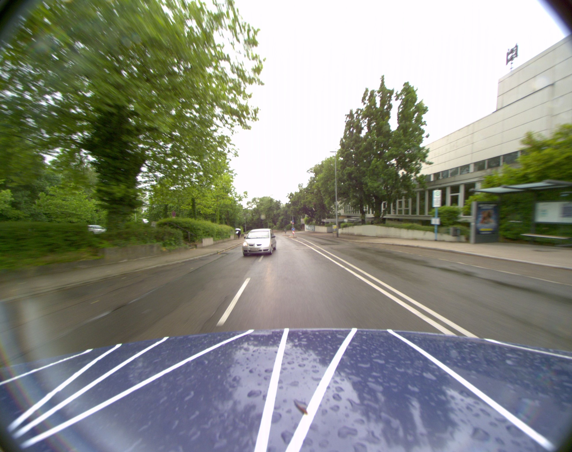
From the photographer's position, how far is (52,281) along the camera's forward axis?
252 inches

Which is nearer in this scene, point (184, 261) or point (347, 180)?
point (184, 261)

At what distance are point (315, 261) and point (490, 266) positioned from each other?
6350 mm

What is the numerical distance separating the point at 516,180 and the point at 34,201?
2814 inches

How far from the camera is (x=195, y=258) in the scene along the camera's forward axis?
1125 cm

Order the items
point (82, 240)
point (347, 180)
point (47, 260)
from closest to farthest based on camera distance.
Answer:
point (47, 260) → point (82, 240) → point (347, 180)

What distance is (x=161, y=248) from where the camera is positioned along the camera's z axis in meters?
11.8

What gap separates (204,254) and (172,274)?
5.17 metres

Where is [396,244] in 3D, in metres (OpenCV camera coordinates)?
(7.72, 1.16, 14.18)

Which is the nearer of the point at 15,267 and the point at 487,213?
the point at 15,267

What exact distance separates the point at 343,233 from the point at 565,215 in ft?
77.8

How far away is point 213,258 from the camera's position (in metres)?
12.3

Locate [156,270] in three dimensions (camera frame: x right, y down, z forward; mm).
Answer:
(-5506, 1783, 8456)

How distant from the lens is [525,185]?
10.1 m

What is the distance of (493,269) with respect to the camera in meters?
6.80

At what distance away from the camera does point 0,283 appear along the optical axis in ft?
19.2

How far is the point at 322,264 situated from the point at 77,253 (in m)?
10.0

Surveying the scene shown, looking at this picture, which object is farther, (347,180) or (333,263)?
(347,180)

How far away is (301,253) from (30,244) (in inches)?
437

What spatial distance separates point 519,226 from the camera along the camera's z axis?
1052 cm

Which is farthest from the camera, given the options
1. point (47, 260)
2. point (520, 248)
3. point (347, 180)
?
point (347, 180)

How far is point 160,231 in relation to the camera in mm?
13015

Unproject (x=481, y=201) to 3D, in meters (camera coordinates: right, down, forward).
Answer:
(12.97, -1.80, 13.39)
